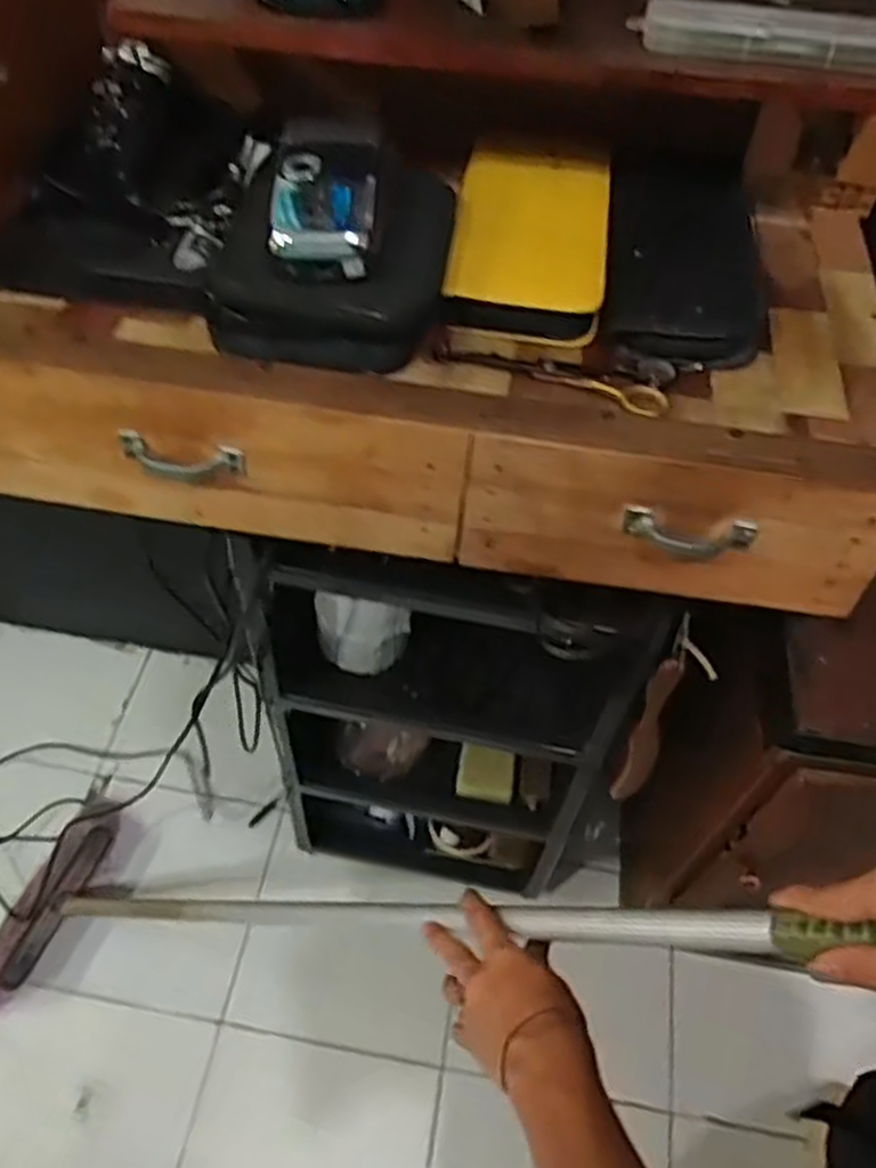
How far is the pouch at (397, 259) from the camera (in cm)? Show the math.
Opposite edges: (207, 270), (446, 268)
Real size ≈ 13.8 cm
Size in pixels = √((446 - 207)² + (270 - 268)²) = 239 px
Focal length ≈ 850 px
Depth = focal length × real size / size in pixels = 850 × 13.8 / 239 = 49.1 cm
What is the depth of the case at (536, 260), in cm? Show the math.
Opposite edges: (523, 151), (523, 342)
Real size ≈ 12.4 cm
Size in pixels = 342 - 151 = 191 px
Depth = focal length × real size / size in pixels = 850 × 12.4 / 191 = 55.2 cm
